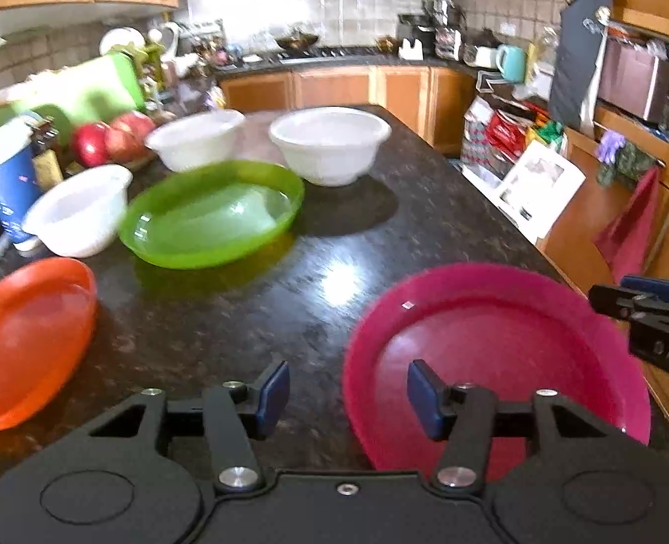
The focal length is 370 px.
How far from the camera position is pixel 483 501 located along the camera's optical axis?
2.05 inches

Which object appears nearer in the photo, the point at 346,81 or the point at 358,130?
the point at 358,130

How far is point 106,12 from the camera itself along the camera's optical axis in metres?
1.178

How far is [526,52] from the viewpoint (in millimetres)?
1721

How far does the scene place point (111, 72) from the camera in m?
0.516

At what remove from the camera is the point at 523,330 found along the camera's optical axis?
0.725 ft

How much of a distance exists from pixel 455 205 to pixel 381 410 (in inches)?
9.75

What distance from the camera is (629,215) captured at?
105.3 cm

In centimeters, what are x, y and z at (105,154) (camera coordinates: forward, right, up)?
(47.4, -35.6, 18.3)

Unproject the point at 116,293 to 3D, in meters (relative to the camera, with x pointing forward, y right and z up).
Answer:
(0.276, -0.185, -0.017)

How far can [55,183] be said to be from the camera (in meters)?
0.385

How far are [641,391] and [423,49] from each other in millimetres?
2963

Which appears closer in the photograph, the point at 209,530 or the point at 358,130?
the point at 209,530

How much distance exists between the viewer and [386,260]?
296mm

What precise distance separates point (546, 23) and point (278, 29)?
2.025 m

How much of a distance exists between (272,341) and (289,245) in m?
0.106

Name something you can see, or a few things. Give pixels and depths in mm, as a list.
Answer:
- counter (257, 306): 261 mm
